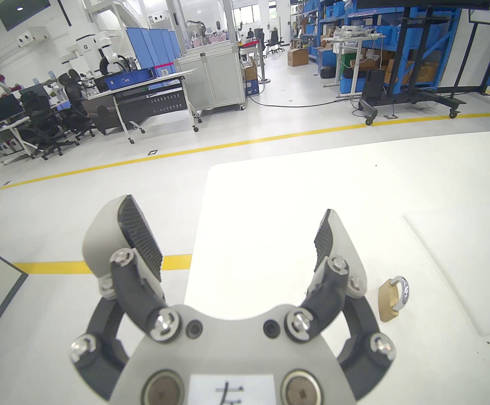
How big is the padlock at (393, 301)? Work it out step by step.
Physical span ≈ 4.6 cm
Endpoints: (393, 278), (393, 318)
Apparent span = 318 − 278 = 40 px
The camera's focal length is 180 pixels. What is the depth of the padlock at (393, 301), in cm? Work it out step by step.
Distance from the camera = focal length × physical span ÷ apparent span = 180 × 4.6 ÷ 40 = 20.7 cm
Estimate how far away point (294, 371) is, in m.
0.050
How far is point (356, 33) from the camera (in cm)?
205.4
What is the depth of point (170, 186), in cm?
166.0
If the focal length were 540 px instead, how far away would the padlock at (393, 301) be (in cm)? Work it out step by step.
Distance from the camera = focal length × physical span ÷ apparent span = 540 × 4.6 ÷ 40 = 62.1 cm
